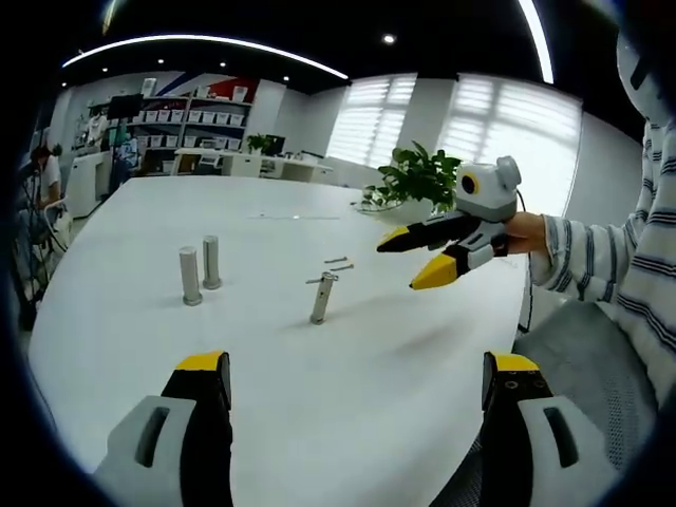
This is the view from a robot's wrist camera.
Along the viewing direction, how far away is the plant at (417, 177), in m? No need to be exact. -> Approximately 0.86 meters.
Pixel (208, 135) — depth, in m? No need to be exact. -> Approximately 3.52 meters.
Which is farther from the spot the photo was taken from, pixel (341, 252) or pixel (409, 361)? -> Pixel (341, 252).
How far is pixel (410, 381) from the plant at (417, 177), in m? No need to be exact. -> Approximately 0.83 meters.
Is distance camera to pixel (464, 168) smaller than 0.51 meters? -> Yep.
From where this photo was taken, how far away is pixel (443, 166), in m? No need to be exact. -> Approximately 0.86 meters.
